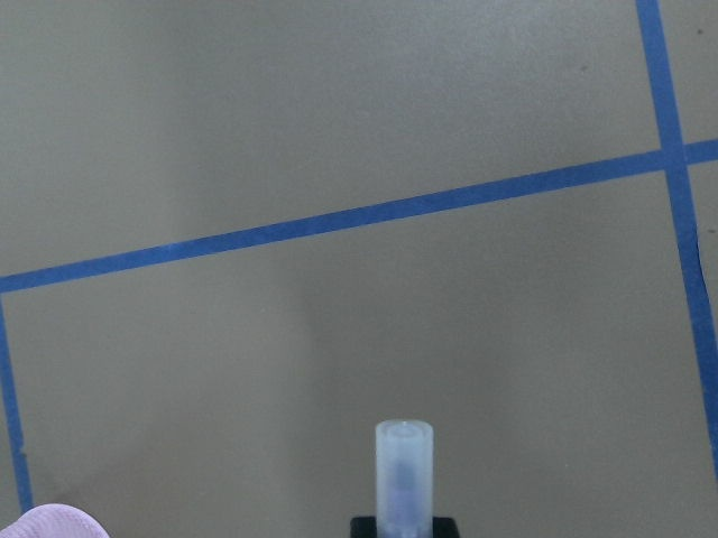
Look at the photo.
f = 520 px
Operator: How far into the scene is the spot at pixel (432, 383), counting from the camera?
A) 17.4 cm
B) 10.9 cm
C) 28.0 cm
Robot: C
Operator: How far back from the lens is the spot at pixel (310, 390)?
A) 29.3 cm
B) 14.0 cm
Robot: A
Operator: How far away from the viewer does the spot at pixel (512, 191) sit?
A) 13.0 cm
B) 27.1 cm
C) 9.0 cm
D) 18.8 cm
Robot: B
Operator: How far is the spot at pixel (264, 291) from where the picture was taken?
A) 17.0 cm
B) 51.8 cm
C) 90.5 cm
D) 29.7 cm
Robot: D
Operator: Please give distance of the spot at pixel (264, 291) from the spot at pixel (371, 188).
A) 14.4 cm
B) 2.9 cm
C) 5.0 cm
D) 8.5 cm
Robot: D
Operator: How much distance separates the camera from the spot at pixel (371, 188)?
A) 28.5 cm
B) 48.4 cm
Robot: A
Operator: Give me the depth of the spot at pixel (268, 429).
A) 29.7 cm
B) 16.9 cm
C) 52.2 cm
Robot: A
